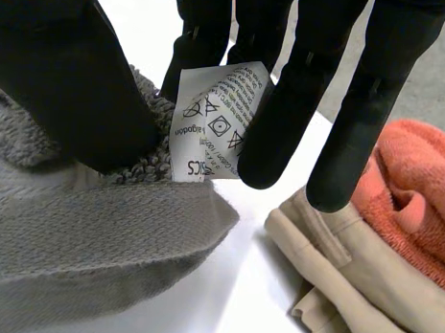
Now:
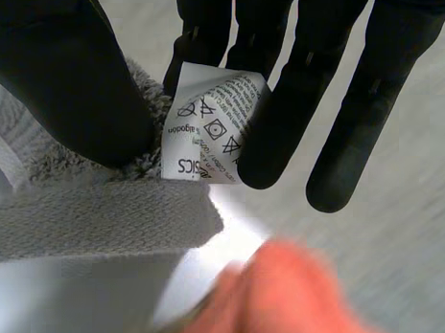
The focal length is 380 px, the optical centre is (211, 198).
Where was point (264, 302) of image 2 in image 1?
[416, 165]
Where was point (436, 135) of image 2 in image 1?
out of view
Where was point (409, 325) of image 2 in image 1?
out of view
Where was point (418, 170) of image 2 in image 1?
out of view
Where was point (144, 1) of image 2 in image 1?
out of view
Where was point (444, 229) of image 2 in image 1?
out of view
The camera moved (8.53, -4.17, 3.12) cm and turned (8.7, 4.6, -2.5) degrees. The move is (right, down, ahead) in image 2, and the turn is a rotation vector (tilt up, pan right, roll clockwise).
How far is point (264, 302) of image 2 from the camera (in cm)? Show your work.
Same point in image 1: (416, 165)
Lens distortion: small
With the camera's turn undone = (416, 165) rotated by (-8.7, -4.6, 2.5) degrees = (378, 231)
Parallax in x = 378 − 264 = 114 px
Pixels from centre = 378 − 211 = 167 px
Depth = (focal length × move right − pixels from centre × move ahead) ÷ parallax = (380 × 8.53 − 167 × 3.12) ÷ 114 = (3241.4 − 521.04) ÷ 114 = 2720.36 ÷ 114 = 23.9 cm
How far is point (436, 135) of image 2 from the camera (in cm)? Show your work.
Same point in image 1: out of view, so can't triangulate
Depth by eye ≈ 51.0 cm
